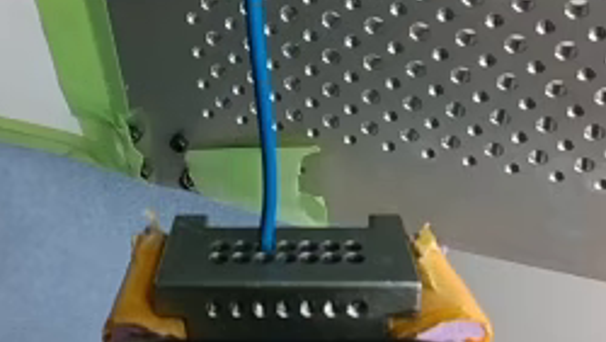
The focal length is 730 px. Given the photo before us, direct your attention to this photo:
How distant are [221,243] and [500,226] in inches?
11.39

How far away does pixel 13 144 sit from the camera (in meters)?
0.499

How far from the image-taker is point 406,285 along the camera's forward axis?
0.374ft

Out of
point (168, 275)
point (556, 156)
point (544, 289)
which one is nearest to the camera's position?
point (168, 275)

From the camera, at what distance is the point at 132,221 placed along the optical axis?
524 millimetres

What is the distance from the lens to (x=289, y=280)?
0.372 feet

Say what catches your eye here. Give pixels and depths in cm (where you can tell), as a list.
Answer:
- dark rectangular connector (287, 258): 12.1 cm
- thin blue cable (255, 30)

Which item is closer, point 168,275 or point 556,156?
point 168,275

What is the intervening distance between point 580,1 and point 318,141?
14.6 cm

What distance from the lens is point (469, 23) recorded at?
1.023ft

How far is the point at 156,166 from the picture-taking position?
0.436 meters

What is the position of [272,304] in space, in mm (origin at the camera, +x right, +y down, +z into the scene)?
(-5, 21, 114)

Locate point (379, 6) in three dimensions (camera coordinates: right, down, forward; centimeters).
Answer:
(3.3, -7.2, 31.9)

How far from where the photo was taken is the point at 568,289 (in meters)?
0.410

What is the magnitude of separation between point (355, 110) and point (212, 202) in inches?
4.90

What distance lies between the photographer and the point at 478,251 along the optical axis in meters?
0.407

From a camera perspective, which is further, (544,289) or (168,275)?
(544,289)

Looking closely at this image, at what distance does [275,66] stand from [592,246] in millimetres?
185
